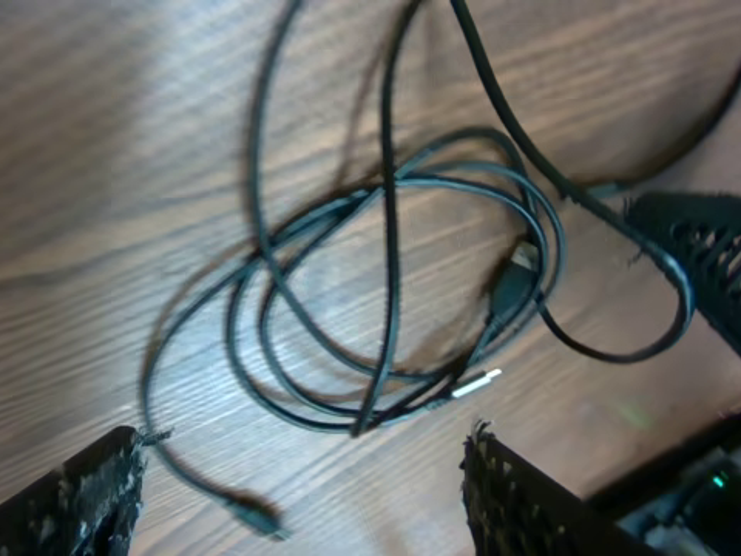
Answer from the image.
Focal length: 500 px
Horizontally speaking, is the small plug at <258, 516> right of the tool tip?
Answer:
No
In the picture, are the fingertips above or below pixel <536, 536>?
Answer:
Above
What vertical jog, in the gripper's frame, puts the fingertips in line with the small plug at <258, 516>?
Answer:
Down by 17.8 cm
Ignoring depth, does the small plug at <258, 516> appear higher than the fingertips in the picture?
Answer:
No
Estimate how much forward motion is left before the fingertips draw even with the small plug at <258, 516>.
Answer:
12.8 cm
